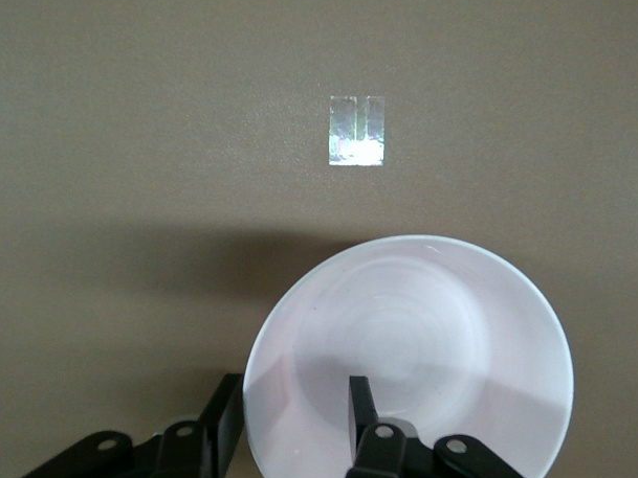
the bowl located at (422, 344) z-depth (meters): 0.179
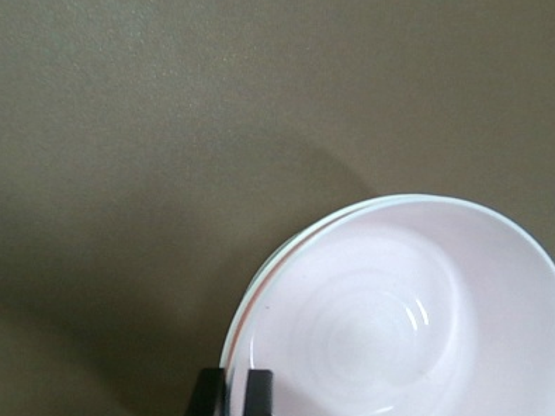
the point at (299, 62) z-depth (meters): 0.201
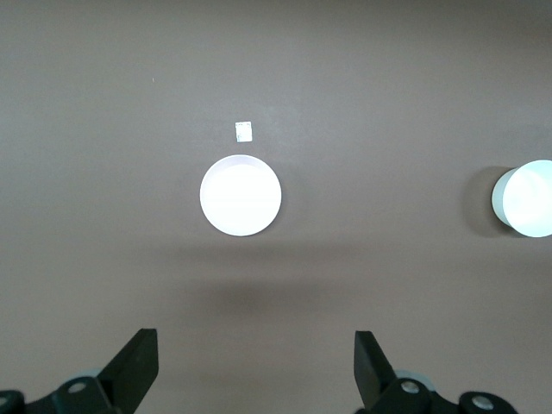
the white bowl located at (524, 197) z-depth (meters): 0.521
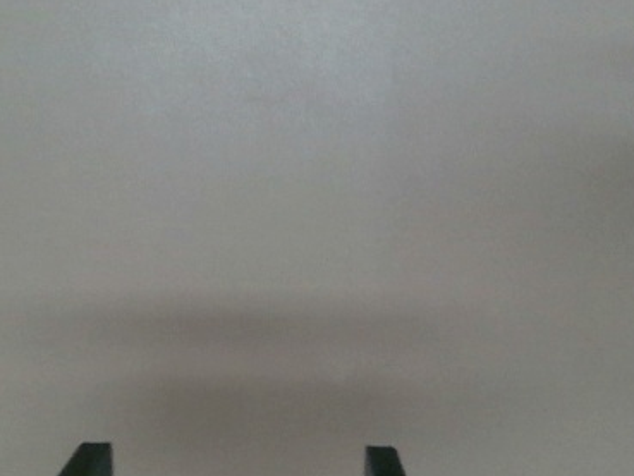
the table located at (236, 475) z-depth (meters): 0.550
